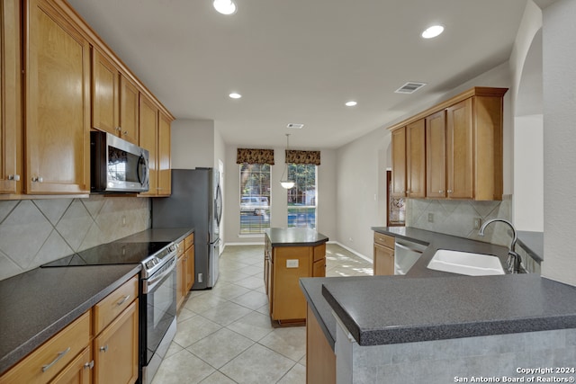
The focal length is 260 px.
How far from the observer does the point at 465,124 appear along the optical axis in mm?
2457

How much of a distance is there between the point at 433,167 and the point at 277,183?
4.41m

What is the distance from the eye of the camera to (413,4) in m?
1.61

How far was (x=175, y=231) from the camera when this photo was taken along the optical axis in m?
3.35

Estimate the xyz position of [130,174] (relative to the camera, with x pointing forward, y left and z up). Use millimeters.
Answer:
(2256, 1352, 147)

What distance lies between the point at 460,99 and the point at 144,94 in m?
3.20

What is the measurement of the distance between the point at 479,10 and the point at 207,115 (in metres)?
3.39

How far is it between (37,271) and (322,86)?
2.86 meters

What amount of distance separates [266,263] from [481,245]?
2.32 m

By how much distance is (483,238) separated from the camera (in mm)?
2602

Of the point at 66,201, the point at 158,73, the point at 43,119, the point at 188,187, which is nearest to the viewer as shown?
the point at 43,119

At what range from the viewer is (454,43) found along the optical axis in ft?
6.73

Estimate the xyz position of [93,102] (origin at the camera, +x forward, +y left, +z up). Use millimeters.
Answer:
(1824, 1356, 620)

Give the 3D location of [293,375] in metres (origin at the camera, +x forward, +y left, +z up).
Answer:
(2.05, -0.05, -1.43)

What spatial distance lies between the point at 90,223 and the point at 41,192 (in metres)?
1.08

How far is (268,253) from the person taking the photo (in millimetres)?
3086

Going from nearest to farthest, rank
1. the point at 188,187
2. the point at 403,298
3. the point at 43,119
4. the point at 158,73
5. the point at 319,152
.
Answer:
1. the point at 403,298
2. the point at 43,119
3. the point at 158,73
4. the point at 188,187
5. the point at 319,152

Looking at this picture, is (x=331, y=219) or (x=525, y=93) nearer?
(x=525, y=93)

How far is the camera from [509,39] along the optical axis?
200 cm

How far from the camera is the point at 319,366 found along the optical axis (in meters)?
1.15

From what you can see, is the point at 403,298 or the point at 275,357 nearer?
the point at 403,298

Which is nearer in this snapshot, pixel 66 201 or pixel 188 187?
pixel 66 201

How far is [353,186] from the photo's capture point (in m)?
6.05
